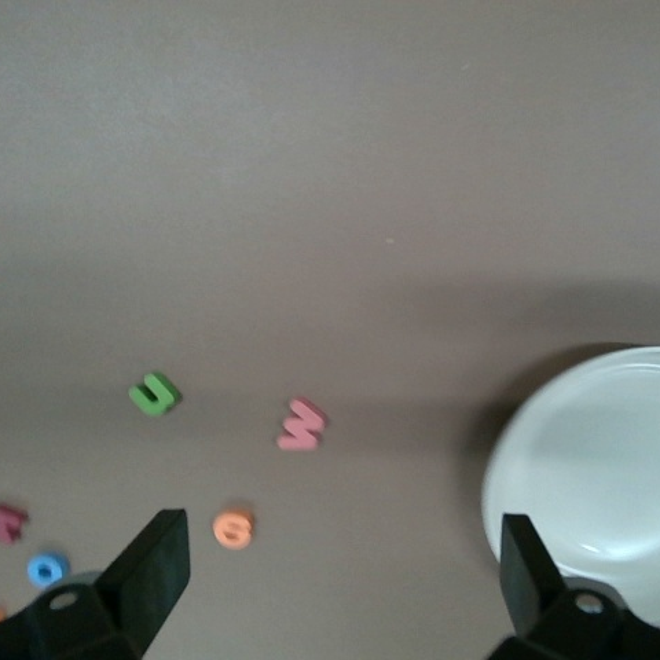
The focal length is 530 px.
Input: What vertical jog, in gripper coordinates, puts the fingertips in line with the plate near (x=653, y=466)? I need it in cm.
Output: 5.1 centimetres down.
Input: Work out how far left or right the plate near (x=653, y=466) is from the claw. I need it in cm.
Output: 19.2 centimetres right.
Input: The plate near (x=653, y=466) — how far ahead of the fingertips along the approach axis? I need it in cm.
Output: 18.1 centimetres.
